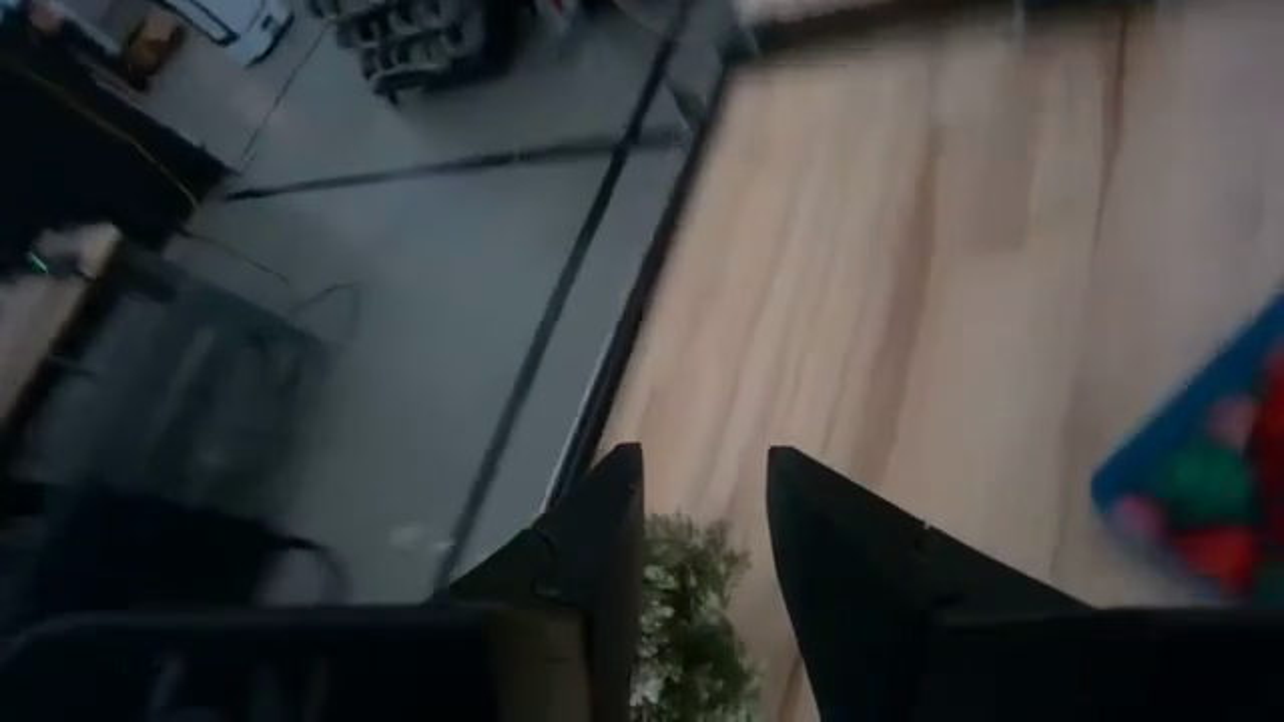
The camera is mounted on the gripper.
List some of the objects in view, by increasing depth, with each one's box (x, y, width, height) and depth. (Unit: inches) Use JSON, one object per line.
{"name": "green object", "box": [630, 515, 128, 207], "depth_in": 13.0}
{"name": "red object", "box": [1174, 527, 84, 67], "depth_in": 13.5}
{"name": "green object", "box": [1152, 441, 104, 86], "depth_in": 14.2}
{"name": "blue tray", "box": [1091, 293, 193, 285], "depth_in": 14.7}
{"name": "dumbbell rack", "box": [307, 0, 209, 104], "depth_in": 133.0}

